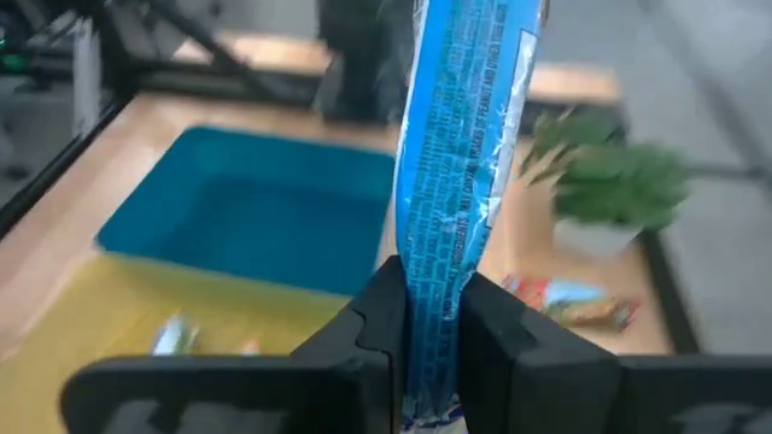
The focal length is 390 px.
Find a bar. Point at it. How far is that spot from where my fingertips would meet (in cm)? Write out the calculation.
Where the fingertips would meet: pixel (423, 283), depth: about 10.9 cm
Bar: pixel (468, 83), depth: about 8.0 cm
Ahead = object depth - fingertip depth = 8.0 - 10.9 = -2.9 cm
Right of the fingertips: about 0.6 cm
Down from the fingertips: about -4.6 cm
Distance = sqrt(ahead^2 + right^2 + down^2) = sqrt((-2.9)^2 + 0.6^2 + (-4.6)^2) = 5.5 cm
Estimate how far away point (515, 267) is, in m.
0.425
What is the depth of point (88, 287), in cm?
34.1
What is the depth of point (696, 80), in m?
2.153
